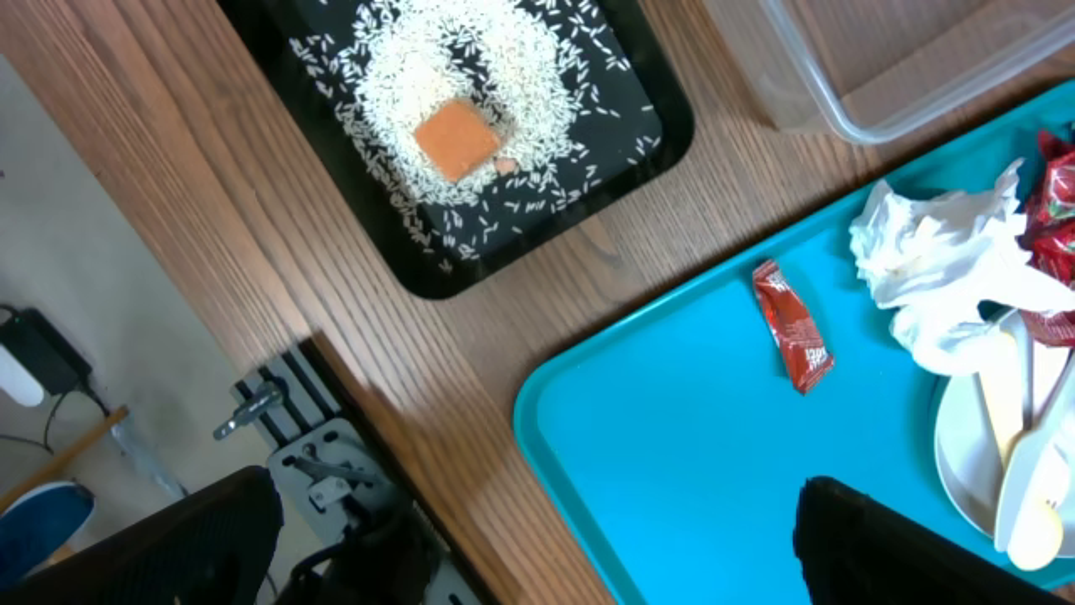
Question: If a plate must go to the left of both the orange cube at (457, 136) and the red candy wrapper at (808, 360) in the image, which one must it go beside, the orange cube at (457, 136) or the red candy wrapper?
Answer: The orange cube

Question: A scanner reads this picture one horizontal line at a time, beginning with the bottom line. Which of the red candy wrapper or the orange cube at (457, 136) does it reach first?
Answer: The red candy wrapper

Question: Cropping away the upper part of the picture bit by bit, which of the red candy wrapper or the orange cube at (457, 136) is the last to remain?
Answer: The red candy wrapper

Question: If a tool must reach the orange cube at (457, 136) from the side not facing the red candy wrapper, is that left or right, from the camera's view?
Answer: Left

